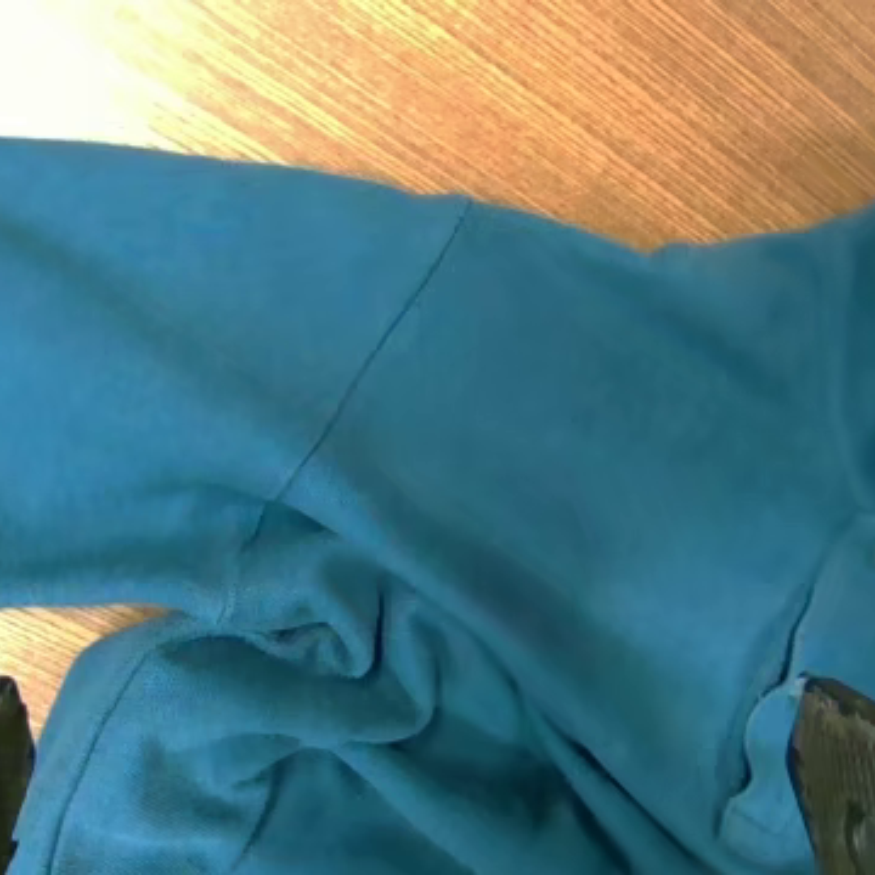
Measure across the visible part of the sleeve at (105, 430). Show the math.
Physical span ≈ 13.7 cm
Endpoints: (100, 602), (115, 150)
Span in pixels = √((115 - 100)² + (602 - 150)²) = 452 px
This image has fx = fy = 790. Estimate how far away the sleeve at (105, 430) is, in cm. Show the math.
Distance = focal length × physical span / span in pixels = 790 × 13.7 / 452 = 23.9 cm
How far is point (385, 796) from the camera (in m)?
0.25
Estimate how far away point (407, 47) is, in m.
0.26
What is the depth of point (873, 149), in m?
0.31
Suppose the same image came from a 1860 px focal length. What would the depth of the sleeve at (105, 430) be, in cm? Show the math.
Distance = focal length × physical span / span in pixels = 1860 × 13.7 / 452 = 56.4 cm
